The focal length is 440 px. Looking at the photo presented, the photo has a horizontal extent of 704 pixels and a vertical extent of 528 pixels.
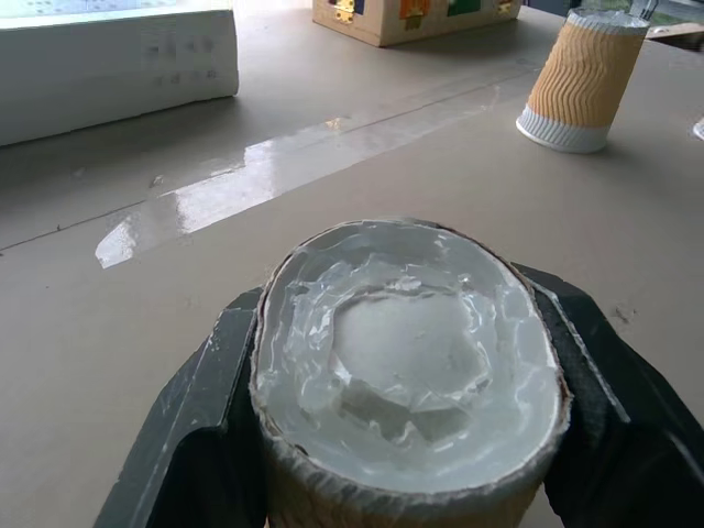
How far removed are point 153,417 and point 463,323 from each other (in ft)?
0.165

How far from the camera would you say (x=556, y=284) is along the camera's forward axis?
0.081m

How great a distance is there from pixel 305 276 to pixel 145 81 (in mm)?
275

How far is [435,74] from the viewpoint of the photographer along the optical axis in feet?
1.409

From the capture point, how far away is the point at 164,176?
0.254 m

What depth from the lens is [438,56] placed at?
1.540 ft

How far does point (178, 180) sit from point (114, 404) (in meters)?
0.146

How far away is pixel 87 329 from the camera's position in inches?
6.61

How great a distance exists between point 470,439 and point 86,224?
0.219 meters

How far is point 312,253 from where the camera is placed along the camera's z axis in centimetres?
8.1

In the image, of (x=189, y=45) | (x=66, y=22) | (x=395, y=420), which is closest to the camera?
(x=395, y=420)

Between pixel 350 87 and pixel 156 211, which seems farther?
pixel 350 87

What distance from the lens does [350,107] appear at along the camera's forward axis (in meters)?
0.355

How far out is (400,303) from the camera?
0.252ft

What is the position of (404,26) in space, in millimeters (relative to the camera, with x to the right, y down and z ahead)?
(57, -265, 477)

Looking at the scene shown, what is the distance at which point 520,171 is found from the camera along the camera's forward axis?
0.301 metres

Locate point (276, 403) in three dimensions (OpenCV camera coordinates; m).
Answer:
(-0.011, 0.019, 0.062)

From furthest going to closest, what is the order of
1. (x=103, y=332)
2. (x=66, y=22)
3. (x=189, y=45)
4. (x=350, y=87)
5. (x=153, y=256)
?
(x=350, y=87) → (x=189, y=45) → (x=66, y=22) → (x=153, y=256) → (x=103, y=332)

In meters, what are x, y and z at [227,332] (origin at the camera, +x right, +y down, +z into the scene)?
(-0.022, 0.011, 0.074)

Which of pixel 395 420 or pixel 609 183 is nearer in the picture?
pixel 395 420

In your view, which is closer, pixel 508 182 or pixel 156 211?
pixel 156 211

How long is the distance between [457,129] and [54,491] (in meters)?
0.325
